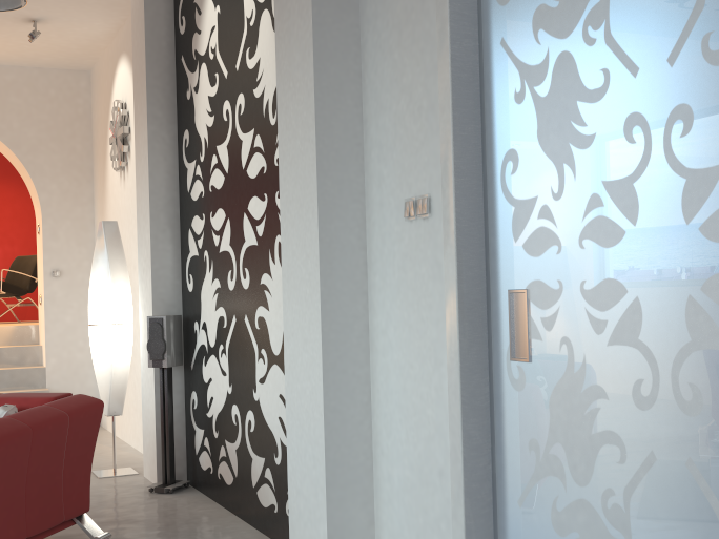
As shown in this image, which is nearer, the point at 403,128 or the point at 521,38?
the point at 521,38

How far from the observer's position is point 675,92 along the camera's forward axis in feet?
7.43

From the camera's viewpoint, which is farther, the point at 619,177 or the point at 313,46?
the point at 313,46

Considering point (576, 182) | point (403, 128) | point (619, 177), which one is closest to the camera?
point (619, 177)

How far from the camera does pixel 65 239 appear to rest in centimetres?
898

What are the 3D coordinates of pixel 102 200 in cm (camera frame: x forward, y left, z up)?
(869, 242, 65)

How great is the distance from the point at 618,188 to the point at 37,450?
9.80 ft

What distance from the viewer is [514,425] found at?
2877mm

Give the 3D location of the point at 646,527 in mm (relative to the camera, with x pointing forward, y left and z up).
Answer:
(2367, -723, -651)

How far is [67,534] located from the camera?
479 cm

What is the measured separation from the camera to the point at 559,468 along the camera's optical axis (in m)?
2.68

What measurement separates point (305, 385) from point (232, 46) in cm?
222

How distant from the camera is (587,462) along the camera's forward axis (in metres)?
2.57

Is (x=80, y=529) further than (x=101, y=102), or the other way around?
(x=101, y=102)

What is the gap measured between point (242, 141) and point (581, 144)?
2.67 meters

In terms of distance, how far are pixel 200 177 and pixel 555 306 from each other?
11.2 ft

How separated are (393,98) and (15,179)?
941 centimetres

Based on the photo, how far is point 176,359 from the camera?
5.87 m

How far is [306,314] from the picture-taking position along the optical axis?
11.9ft

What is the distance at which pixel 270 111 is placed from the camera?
14.8 ft

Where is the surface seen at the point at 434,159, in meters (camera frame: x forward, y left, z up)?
(3.11, -0.25, 0.37)

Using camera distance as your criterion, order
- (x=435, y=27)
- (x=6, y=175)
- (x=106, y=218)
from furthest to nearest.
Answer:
(x=6, y=175), (x=106, y=218), (x=435, y=27)

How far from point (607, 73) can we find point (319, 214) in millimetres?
1334
